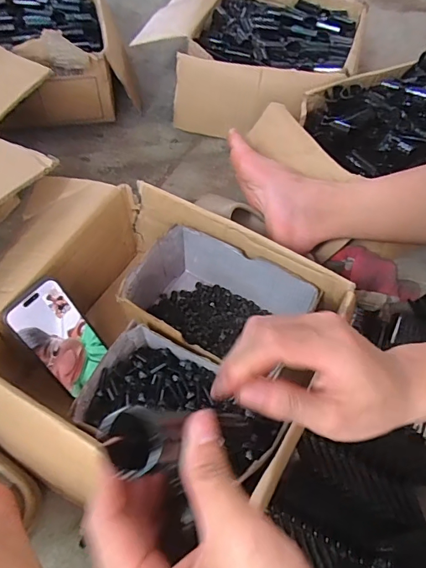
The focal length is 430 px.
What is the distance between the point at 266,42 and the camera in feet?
2.748

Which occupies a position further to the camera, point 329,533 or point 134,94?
point 134,94

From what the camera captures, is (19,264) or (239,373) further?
(19,264)

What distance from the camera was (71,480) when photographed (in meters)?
0.421

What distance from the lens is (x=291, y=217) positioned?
598 millimetres

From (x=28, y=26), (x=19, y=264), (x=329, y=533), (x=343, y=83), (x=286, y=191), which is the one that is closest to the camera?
(x=329, y=533)

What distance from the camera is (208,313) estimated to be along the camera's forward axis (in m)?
0.593

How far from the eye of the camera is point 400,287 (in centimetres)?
64.1

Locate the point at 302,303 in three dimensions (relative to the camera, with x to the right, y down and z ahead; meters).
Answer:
(0.115, 0.025, 0.549)

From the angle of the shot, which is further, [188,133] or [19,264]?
[188,133]

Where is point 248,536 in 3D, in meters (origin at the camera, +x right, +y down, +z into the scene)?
(0.016, 0.113, 0.189)

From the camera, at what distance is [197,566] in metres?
0.189

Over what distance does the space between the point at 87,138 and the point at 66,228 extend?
386 mm

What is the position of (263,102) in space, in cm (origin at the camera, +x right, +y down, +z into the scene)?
(9.0, -32.7, 77.4)

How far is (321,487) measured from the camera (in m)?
0.454

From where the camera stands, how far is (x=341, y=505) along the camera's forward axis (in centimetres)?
44.7

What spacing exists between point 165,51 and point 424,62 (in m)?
0.539

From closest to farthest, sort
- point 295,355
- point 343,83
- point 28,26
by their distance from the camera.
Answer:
point 295,355 < point 343,83 < point 28,26

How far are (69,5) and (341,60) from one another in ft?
1.849

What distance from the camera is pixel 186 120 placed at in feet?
2.733

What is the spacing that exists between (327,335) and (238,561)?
5.09 inches

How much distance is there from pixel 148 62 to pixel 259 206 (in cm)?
56.6

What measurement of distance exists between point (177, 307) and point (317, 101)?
431 millimetres
